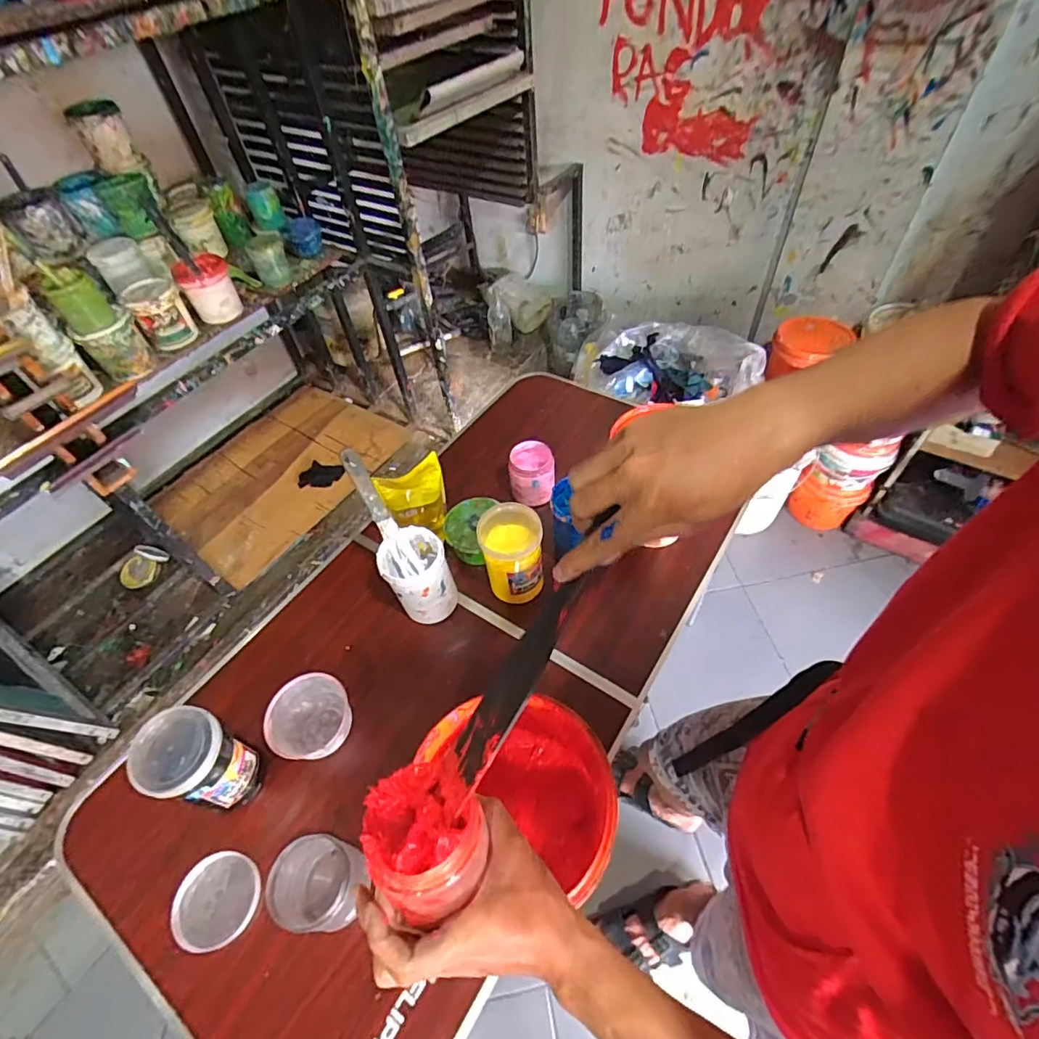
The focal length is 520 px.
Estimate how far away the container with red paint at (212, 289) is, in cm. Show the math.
Opposite edges: (196, 256), (222, 325)
Physical size ≈ 19.3 cm
Apparent size = √((222 − 196)² + (325 − 256)²) = 74 px
Depth = focal length × physical size ÷ apparent size = 520 × 19.3 ÷ 74 = 135.6 cm
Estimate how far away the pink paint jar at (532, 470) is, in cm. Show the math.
Opposite edges: (532, 440), (532, 508)
Physical size ≈ 13.1 cm
Apparent size = 508 − 440 = 68 px
Depth = focal length × physical size ÷ apparent size = 520 × 13.1 ÷ 68 = 100.2 cm
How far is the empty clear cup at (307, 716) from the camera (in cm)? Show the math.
Opposite edges: (263, 718), (352, 718)
Physical size ≈ 13.0 cm
Apparent size = 352 − 263 = 89 px
Depth = focal length × physical size ÷ apparent size = 520 × 13.0 ÷ 89 = 76.0 cm
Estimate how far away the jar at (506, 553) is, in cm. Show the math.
Opposite edges: (509, 502), (510, 604)
Physical size ≈ 16.5 cm
Apparent size = √((510 − 509)² + (604 − 502)²) = 102 px
Depth = focal length × physical size ÷ apparent size = 520 × 16.5 ÷ 102 = 84.1 cm
